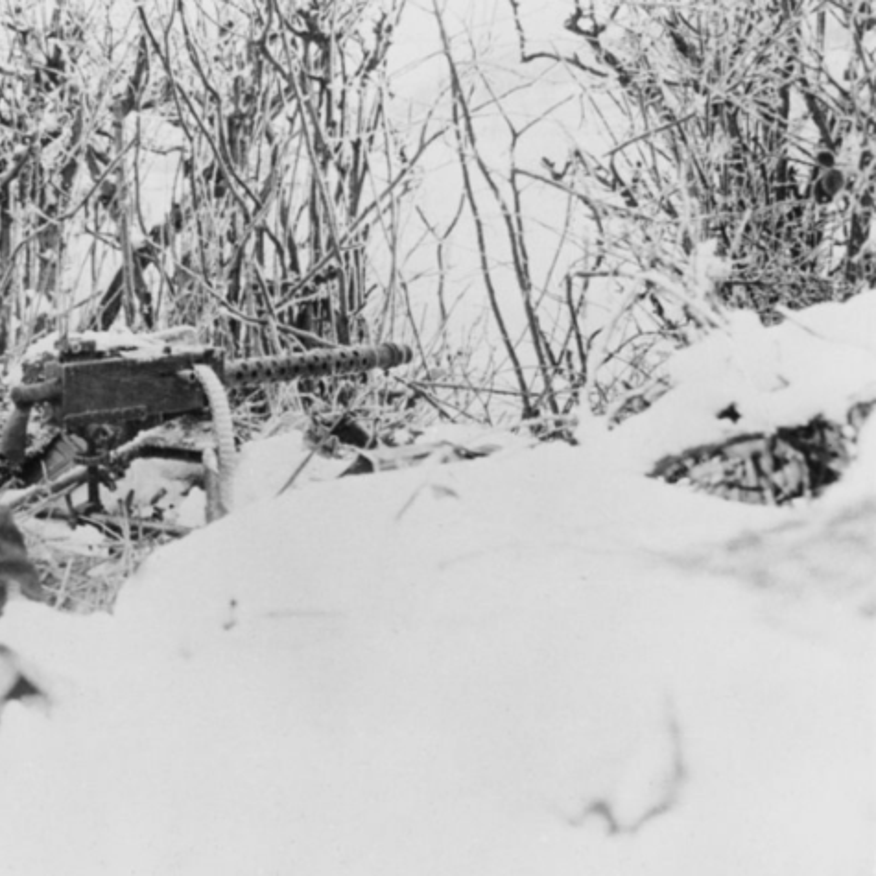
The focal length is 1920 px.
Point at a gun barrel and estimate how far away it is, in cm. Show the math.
Position in the image: (316, 364)
Endpoints: (225, 375), (412, 353)
Apparent size = √((412 − 225)² + (375 − 353)²) = 188 px
Real size ≈ 41.6 cm
Depth = focal length × real size ÷ apparent size = 1920 × 41.6 ÷ 188 = 424.9 cm
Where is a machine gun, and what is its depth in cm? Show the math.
Position in the image: (161, 384)
Endpoints: (13, 406), (408, 351)
Apparent size = √((408 − 13)² + (406 − 351)²) = 399 px
Real size ≈ 80.7 cm
Depth = focal length × real size ÷ apparent size = 1920 × 80.7 ÷ 399 = 388.3 cm
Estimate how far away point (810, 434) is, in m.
2.590
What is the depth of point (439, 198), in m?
5.452
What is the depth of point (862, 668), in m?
2.487
